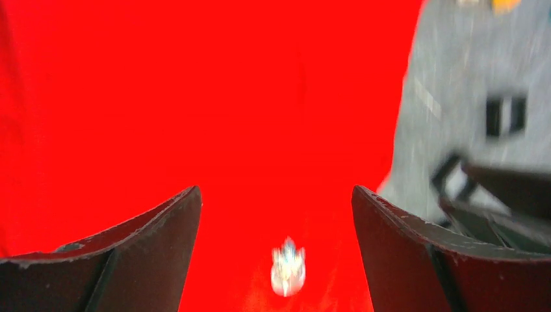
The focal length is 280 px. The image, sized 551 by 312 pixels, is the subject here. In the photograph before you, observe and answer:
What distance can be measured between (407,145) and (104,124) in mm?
359

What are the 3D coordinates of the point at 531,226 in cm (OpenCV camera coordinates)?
(17.9, 5.0, 19.8)

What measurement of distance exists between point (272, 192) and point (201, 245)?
3.65 inches

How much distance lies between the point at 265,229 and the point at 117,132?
0.588 feet

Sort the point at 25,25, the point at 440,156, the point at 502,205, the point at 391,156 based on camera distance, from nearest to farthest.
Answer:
1. the point at 25,25
2. the point at 502,205
3. the point at 391,156
4. the point at 440,156

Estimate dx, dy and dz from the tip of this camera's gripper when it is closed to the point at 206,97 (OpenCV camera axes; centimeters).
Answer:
(-7.0, -7.6, 12.4)

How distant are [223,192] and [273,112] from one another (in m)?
0.10

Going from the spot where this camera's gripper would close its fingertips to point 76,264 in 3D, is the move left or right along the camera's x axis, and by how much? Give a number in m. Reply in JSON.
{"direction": "left", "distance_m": 0.040}

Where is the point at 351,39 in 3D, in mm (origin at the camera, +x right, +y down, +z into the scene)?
(83, -137, 325)

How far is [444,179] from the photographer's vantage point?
1.386 feet

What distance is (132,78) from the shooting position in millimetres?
248

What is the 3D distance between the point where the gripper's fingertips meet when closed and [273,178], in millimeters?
163

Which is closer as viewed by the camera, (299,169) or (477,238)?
(477,238)

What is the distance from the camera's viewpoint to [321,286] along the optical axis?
1.186 ft

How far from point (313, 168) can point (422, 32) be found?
23.3 centimetres

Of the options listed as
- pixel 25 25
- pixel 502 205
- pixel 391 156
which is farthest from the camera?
pixel 391 156

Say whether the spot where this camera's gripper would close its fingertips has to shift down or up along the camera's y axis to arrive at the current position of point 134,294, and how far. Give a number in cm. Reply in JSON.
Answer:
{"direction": "down", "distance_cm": 2.1}

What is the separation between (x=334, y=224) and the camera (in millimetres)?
355

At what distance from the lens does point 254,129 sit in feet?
0.97

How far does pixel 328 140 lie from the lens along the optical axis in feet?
1.09

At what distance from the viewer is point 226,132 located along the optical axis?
0.28m

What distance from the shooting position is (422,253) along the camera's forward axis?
7.6 cm

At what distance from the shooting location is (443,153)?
16.33 inches

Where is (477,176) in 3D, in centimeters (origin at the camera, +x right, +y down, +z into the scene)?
(19.1, 1.9, 26.9)

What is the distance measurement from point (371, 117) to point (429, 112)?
10.2 cm

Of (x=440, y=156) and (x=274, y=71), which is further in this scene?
(x=440, y=156)
